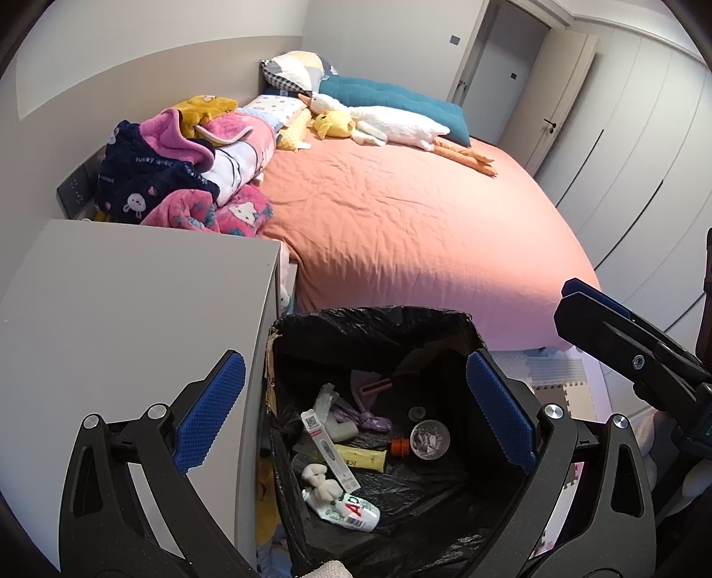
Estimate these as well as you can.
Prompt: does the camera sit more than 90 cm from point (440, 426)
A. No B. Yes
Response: A

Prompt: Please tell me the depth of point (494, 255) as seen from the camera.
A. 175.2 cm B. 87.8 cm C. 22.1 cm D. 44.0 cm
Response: B

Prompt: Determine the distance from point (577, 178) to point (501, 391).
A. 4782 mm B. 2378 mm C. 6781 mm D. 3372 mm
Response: B

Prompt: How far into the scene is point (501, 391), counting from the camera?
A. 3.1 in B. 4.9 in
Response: A

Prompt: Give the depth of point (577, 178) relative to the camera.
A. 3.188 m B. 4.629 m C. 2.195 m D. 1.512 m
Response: D

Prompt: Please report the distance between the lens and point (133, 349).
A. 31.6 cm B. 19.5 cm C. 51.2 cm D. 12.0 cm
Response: B

